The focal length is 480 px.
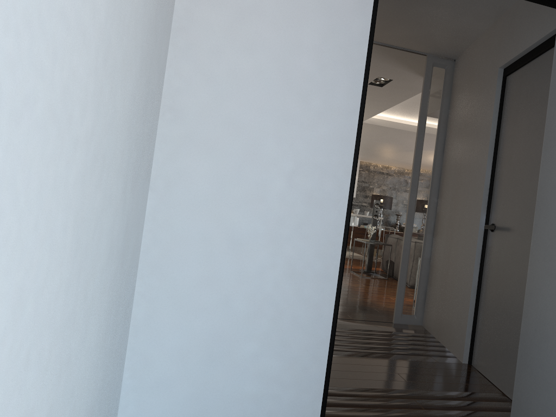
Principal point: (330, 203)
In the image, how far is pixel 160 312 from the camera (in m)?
1.78

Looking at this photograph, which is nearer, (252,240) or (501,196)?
(252,240)

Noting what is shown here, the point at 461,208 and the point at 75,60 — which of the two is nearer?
the point at 75,60

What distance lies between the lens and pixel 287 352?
74.8 inches

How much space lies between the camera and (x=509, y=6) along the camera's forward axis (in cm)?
331

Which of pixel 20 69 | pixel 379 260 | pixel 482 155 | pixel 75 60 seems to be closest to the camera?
pixel 20 69

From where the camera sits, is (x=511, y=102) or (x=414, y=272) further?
(x=414, y=272)

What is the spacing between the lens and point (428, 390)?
8.81 feet

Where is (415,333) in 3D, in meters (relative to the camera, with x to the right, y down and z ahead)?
(0.72, 1.11, 4.06)

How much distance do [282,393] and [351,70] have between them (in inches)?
52.3

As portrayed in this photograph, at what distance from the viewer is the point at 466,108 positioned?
3.97 m

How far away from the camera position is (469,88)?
156 inches

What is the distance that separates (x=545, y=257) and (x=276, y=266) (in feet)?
3.84

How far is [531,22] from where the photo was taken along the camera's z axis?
2.95 metres

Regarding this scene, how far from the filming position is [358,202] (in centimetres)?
1349

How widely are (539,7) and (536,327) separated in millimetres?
1918

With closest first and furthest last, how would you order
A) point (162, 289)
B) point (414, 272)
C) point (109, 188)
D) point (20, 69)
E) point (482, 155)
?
point (20, 69), point (109, 188), point (162, 289), point (482, 155), point (414, 272)

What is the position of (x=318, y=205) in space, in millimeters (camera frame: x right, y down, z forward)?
(-47, 7, 1926)

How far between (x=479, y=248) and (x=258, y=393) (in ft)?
6.70

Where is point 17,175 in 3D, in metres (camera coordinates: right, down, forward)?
(-0.36, -0.03, 0.55)

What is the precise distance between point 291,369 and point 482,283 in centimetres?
185

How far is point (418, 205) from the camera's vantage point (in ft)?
14.5

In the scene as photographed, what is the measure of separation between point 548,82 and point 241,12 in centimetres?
184
